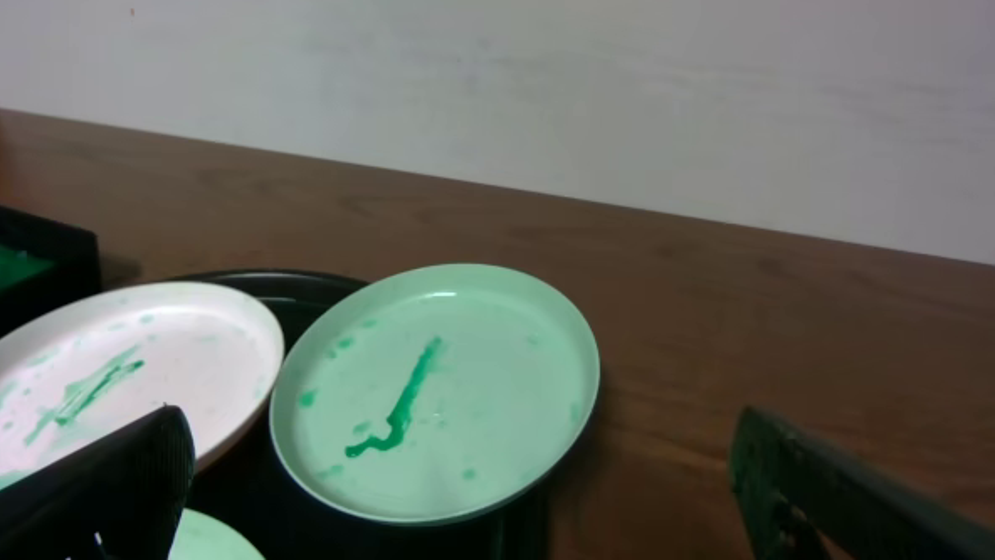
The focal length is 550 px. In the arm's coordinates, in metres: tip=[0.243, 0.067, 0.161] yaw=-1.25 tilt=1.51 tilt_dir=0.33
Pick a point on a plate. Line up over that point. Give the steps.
Plate: at (436, 389)
Spot straight below the gripper: below the image
Error right in the image: about -0.013 m
Error up in the image: about 0.177 m
Image right, in the arm's axes = (cos(yaw), sin(yaw)) = (cos(-1.25), sin(-1.25)) = (0.315, -0.949)
Image up, in the arm's axes = (-sin(yaw), cos(yaw)) = (0.949, 0.315)
Move = error right * image right + error up * image up = -0.013 * (0.315, -0.949) + 0.177 * (0.949, 0.315) = (0.164, 0.068) m
Goal = tip + move = (0.243, 0.067) + (0.164, 0.068) = (0.407, 0.135) m
Distance to move = sqrt(0.164^2 + 0.068^2) = 0.178 m
Already lined up (within 0.02 m)? 0.178 >= 0.02, so no
